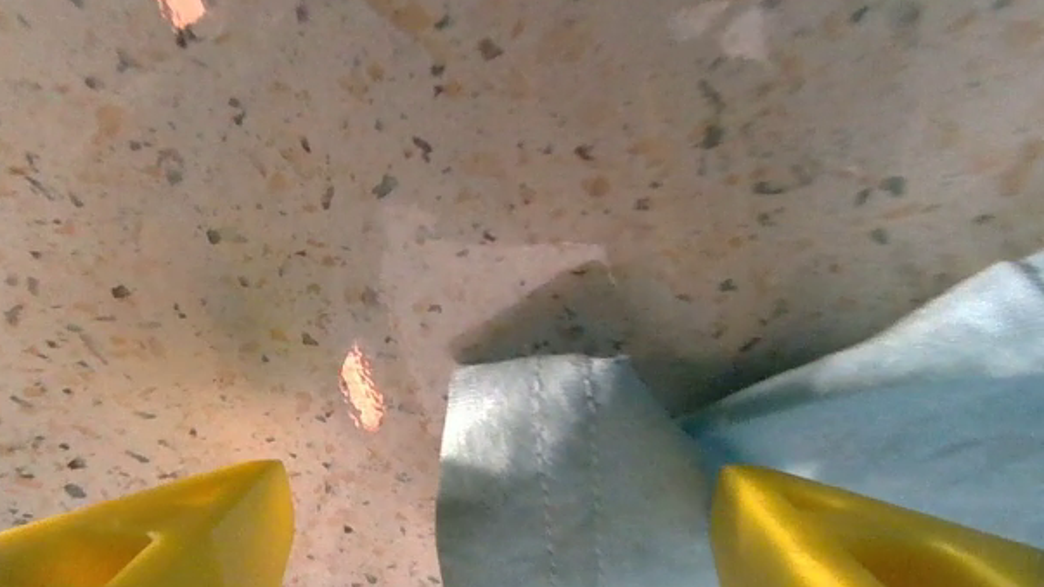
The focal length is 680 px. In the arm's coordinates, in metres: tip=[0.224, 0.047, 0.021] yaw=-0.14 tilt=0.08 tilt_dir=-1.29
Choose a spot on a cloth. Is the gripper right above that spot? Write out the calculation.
Cloth: at (572, 509)
Where the gripper would land: (499, 497)
Offset right in the image ~ 0.010 m
Offset up in the image ~ -0.001 m
Image right, in the arm's axes = (cos(yaw), sin(yaw)) = (cos(-0.14), sin(-0.14)) = (0.990, -0.140)
Image up, in the arm's axes = (-sin(yaw), cos(yaw)) = (0.140, 0.990)
Move = offset right * image right + offset up * image up = 0.010 * (0.990, -0.140) + (-0.001) * (0.140, 0.990) = (0.010, -0.002) m
Target = tip + move = (0.224, 0.047) + (0.010, -0.002) = (0.234, 0.045) m
Distance to move = sqrt(0.010**2 + (-0.002)**2) = 0.010 m
Lined up (within 0.02 m)? 0.010 < 0.02, so yes
